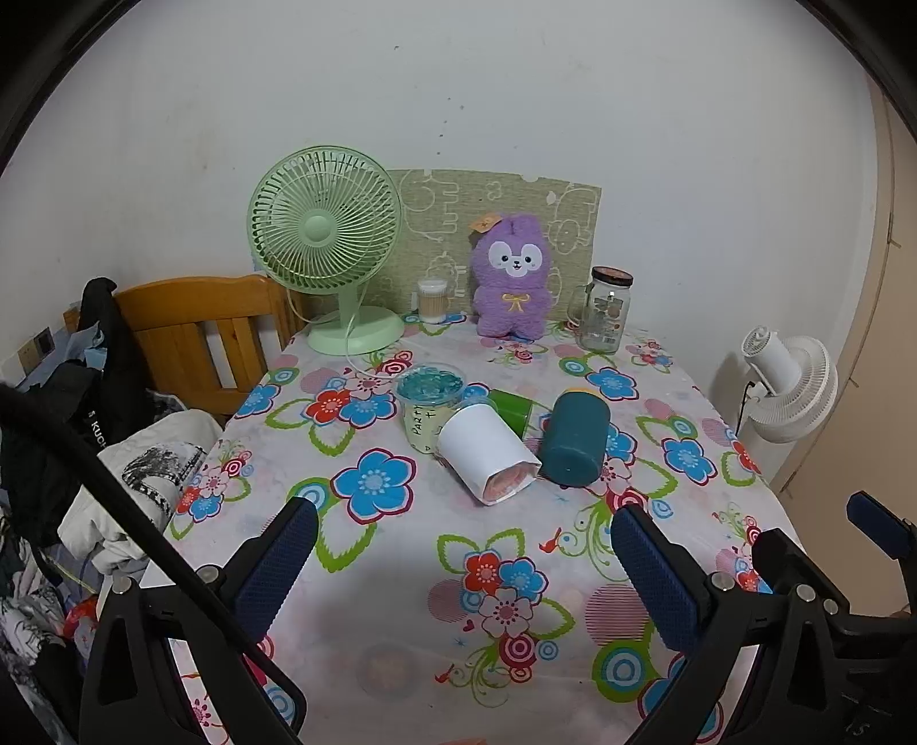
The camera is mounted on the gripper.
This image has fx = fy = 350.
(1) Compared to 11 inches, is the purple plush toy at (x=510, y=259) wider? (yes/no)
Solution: No.
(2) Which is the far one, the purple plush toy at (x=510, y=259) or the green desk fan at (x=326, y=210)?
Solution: The purple plush toy.
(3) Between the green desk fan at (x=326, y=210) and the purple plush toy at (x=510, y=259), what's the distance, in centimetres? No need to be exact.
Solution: 31 centimetres.
